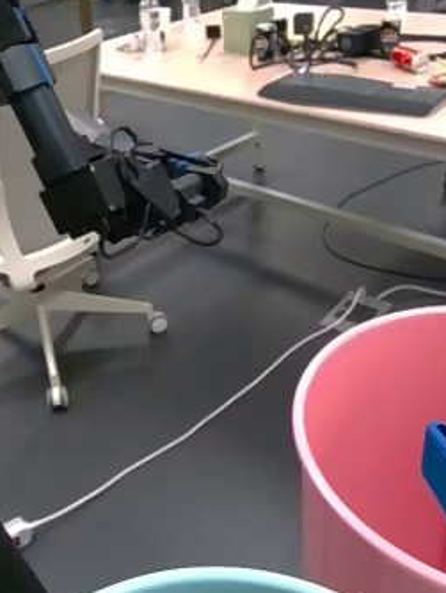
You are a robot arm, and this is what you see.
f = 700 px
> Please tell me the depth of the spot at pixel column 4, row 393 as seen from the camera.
1.98 m
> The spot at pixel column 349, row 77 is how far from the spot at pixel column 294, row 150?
1.68 m
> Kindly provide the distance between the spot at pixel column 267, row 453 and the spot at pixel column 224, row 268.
0.93 m
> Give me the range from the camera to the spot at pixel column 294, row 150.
3.41 m
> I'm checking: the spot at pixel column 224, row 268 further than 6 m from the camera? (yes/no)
No
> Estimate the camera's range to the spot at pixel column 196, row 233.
2.76 m
